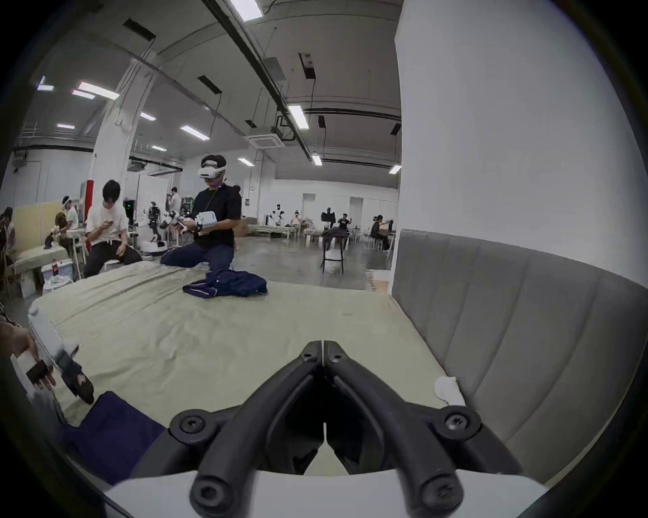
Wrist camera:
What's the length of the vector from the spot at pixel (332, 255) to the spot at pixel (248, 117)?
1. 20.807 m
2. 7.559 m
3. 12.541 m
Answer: 2
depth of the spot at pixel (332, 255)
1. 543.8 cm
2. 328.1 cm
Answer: 2
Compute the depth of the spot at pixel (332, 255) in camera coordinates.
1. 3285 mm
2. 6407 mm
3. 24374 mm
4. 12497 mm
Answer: 1
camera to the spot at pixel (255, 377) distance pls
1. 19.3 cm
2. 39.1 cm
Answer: 2
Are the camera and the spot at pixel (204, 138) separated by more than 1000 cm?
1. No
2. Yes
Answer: 1
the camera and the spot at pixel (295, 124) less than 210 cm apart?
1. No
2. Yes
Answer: 1
